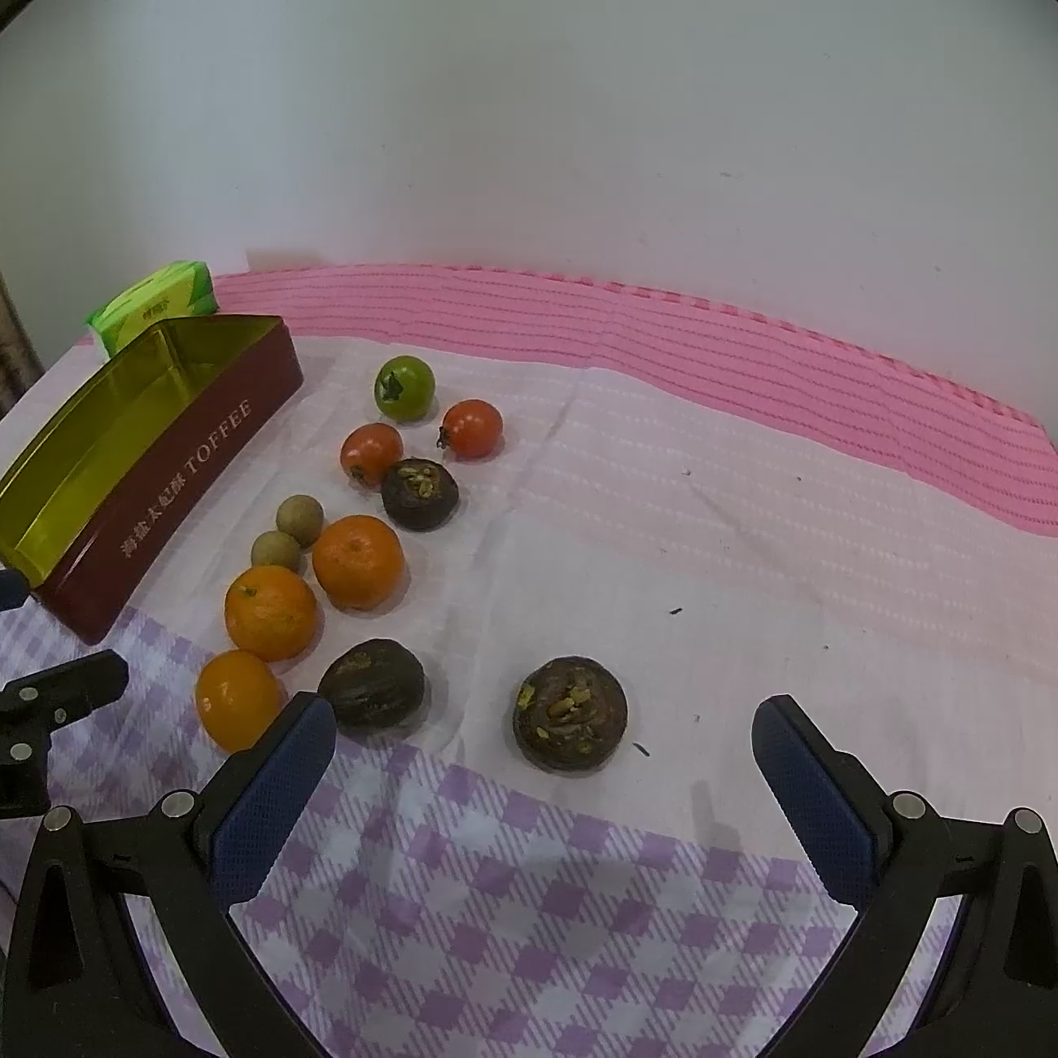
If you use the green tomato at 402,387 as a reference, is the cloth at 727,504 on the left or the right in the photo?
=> right
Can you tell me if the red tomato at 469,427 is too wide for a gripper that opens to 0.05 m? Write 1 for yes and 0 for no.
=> 0
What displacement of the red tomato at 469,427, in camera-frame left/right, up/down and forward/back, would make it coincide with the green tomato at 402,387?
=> left by 0.04 m, up by 0.03 m, forward by 0.01 m
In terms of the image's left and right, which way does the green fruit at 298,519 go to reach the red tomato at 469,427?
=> right
